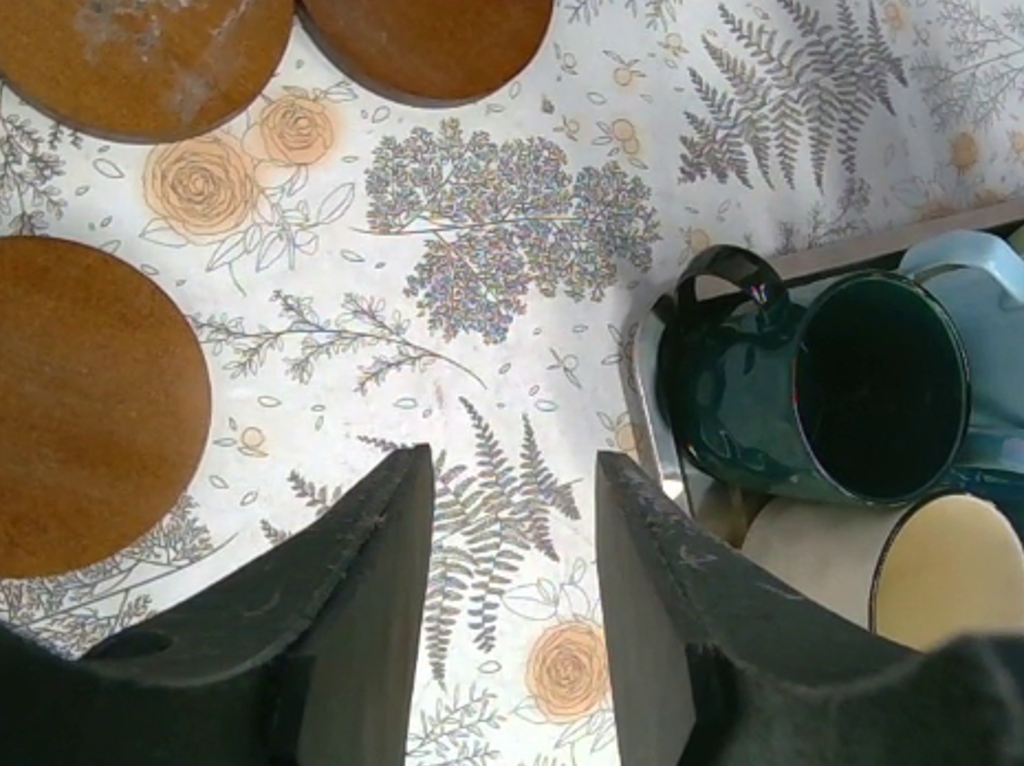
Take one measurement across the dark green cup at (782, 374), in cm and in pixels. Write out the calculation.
True span ~ 12.3 cm
Edges: (660, 355), (969, 405)
Span in the image = sqrt((969 - 660)**2 + (405 - 355)**2) = 313 px
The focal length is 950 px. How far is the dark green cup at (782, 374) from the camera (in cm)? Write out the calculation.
Distance from the camera = focal length * true span / span in the image = 950 * 12.3 / 313 = 37.3 cm
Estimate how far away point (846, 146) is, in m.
0.47
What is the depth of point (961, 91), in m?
0.50
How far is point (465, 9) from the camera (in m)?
0.37
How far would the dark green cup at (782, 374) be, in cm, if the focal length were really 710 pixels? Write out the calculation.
Distance from the camera = focal length * true span / span in the image = 710 * 12.3 / 313 = 27.9 cm
